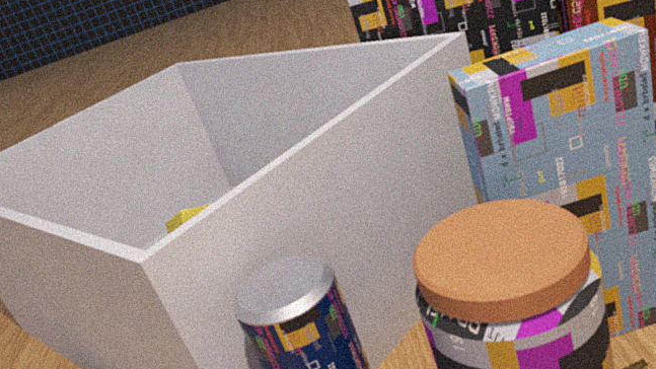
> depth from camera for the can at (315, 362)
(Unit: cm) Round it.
Its depth is about 29 centimeters.
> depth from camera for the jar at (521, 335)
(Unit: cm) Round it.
Its depth is about 24 centimeters.
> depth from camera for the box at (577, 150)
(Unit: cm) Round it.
Its depth is about 32 centimeters.
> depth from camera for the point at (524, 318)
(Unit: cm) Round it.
Its depth is about 24 centimeters.
